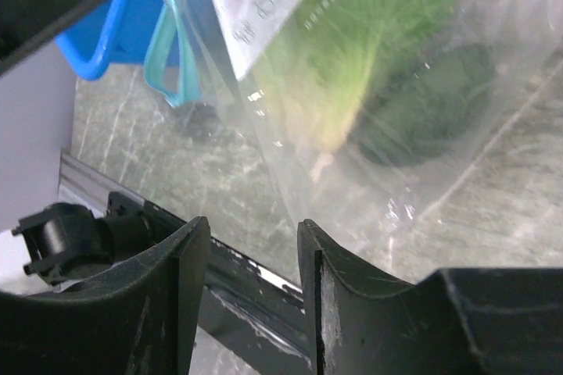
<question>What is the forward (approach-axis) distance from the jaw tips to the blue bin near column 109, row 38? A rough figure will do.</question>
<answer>Approximately 20 centimetres</answer>
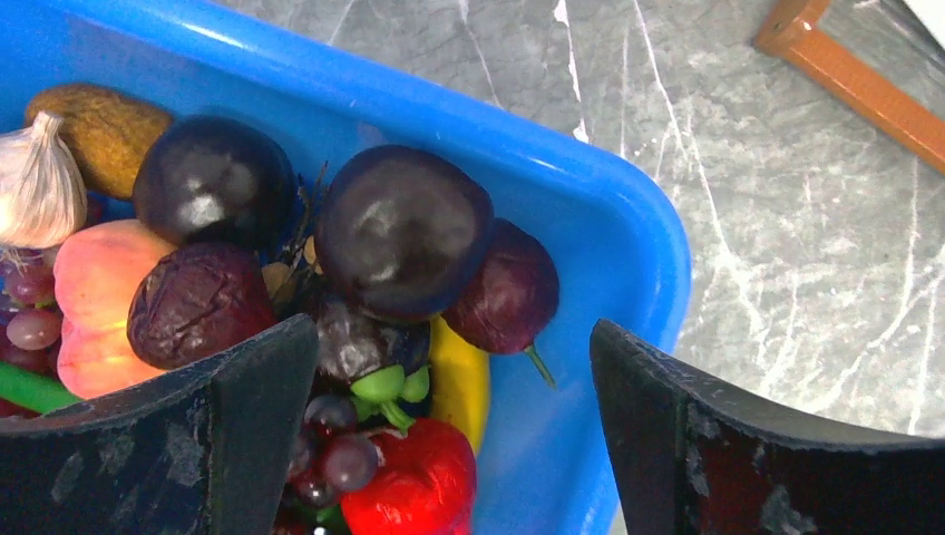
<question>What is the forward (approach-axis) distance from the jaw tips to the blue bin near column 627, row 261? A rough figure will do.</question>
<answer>Approximately 3 centimetres</answer>
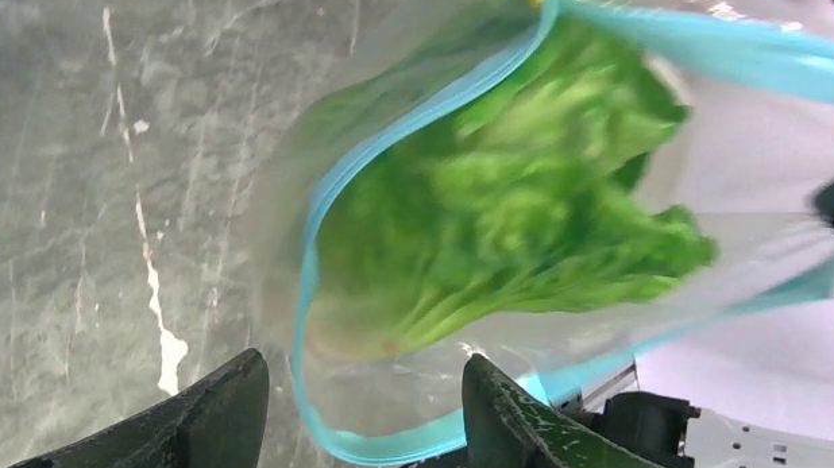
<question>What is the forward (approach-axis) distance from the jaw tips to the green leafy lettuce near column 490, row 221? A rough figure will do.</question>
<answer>Approximately 4 centimetres</answer>
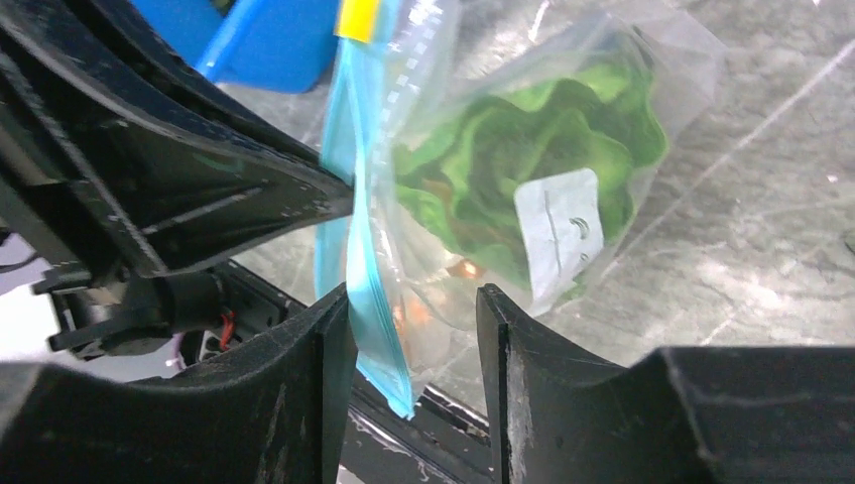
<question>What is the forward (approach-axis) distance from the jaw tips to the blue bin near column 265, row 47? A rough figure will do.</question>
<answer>Approximately 24 centimetres</answer>
